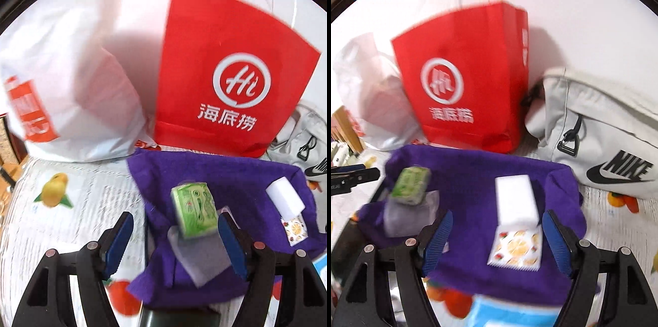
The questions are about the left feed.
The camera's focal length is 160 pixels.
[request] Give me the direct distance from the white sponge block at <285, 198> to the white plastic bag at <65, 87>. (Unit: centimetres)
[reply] ~34.9 centimetres
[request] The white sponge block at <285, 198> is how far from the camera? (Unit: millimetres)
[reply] Close to 207 millimetres.
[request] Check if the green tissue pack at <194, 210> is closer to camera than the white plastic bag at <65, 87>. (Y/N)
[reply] N
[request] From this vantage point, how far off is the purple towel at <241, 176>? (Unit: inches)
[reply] 10.0 inches, roughly.
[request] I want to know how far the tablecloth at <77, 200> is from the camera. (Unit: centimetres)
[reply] That's 20.4 centimetres.
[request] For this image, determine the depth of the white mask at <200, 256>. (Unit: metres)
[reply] I'd say 0.163 metres.
